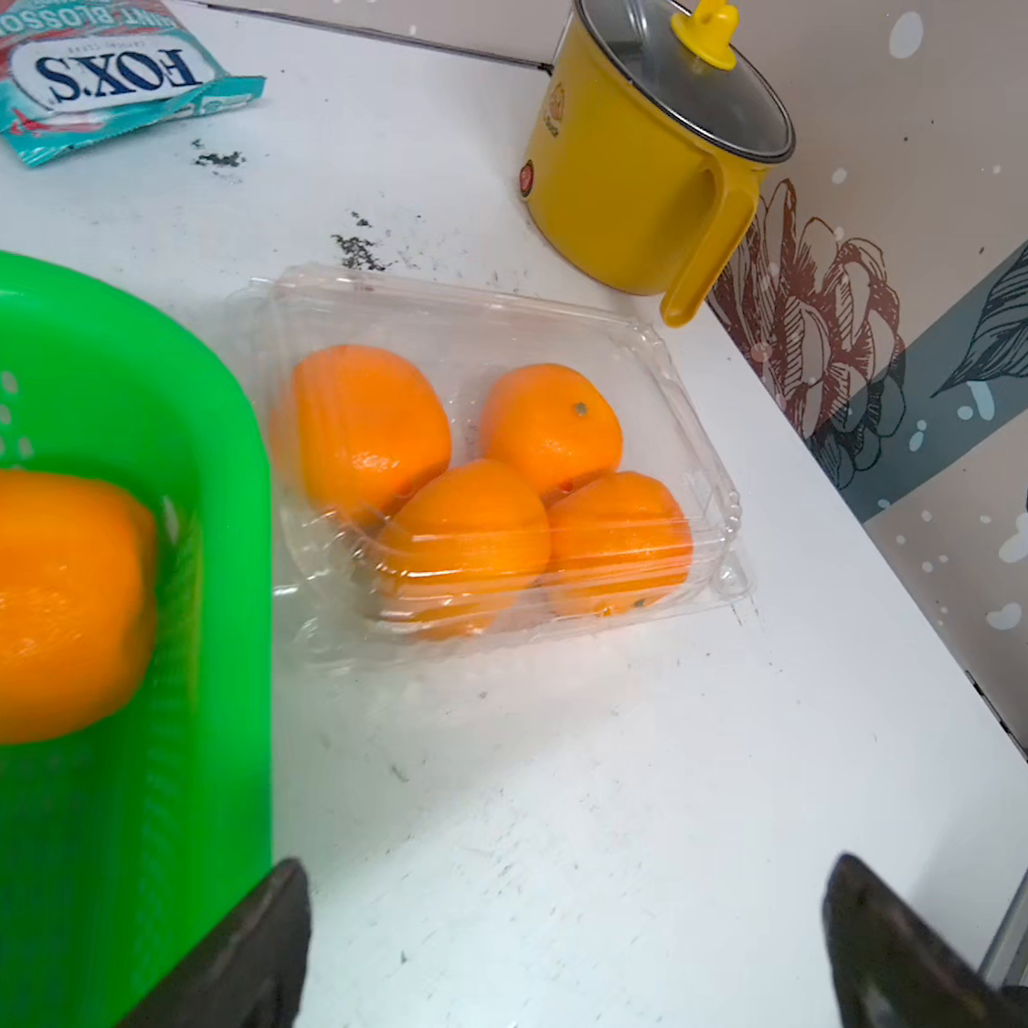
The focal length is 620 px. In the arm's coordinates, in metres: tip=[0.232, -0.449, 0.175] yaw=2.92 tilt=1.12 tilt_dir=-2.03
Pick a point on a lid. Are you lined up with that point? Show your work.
Lid: pixel (723, 100)
Spot straight below the gripper: (358, 941)
Offset right in the picture ≈ 0.121 m
Offset up in the picture ≈ 0.415 m
Picture right, in the arm's axes = (cos(yaw), sin(yaw)) = (cos(2.92), sin(2.92)) = (-0.976, 0.220)
Picture up, in the arm's axes = (-sin(yaw), cos(yaw)) = (-0.220, -0.976)
Move = offset right × picture right + offset up × picture up = 0.121 × (-0.976, 0.220) + 0.415 × (-0.220, -0.976) = (-0.209, -0.378) m
New position = tip + move = (0.232, -0.449) + (-0.209, -0.378) = (0.023, -0.827) m
Length of the move = √((-0.209)² + (-0.378)²) = 0.432 m
Lined up (within 0.02 m)? 0.432 ≥ 0.02, so no
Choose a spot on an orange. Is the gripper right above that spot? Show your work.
Orange: pixel (22, 607)
Spot straight below the gripper: (358, 941)
Offset right in the picture ≈ -0.109 m
Offset up in the picture ≈ 0.062 m
Picture right, in the arm's axes = (cos(yaw), sin(yaw)) = (cos(2.92), sin(2.92)) = (-0.976, 0.220)
Picture up, in the arm's axes = (-sin(yaw), cos(yaw)) = (-0.220, -0.976)
Move = offset right × picture right + offset up × picture up = -0.109 × (-0.976, 0.220) + 0.062 × (-0.220, -0.976) = (0.093, -0.084) m
New position = tip + move = (0.232, -0.449) + (0.093, -0.084) = (0.325, -0.533) m
Length of the move = √(0.093² + (-0.084)²) = 0.125 m
Lined up (within 0.02 m)? 0.125 ≥ 0.02, so no
